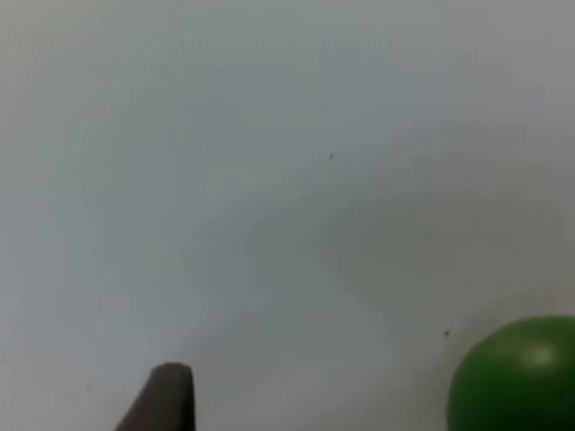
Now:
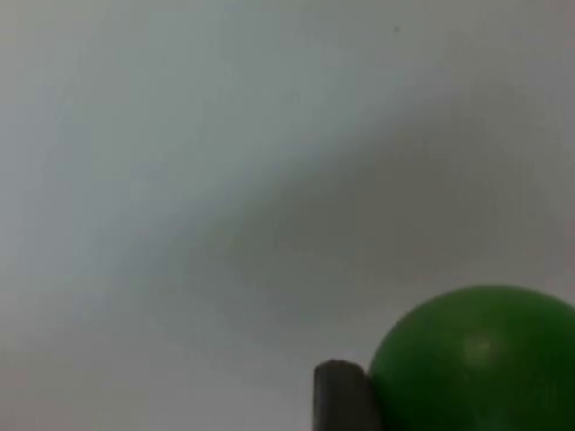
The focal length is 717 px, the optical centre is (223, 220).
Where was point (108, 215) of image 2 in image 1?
out of view
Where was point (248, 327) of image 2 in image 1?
out of view
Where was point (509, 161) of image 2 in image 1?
out of view
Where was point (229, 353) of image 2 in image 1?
out of view
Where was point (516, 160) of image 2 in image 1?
out of view
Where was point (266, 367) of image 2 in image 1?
out of view
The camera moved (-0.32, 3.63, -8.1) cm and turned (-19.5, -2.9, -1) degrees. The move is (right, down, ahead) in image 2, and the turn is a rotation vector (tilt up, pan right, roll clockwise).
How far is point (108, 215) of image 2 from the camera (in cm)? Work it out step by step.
Match in image 1: out of view, so can't triangulate
Depth: about 24.7 cm
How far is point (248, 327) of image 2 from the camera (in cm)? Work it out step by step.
Match in image 1: out of view, so can't triangulate
Depth: about 24.6 cm
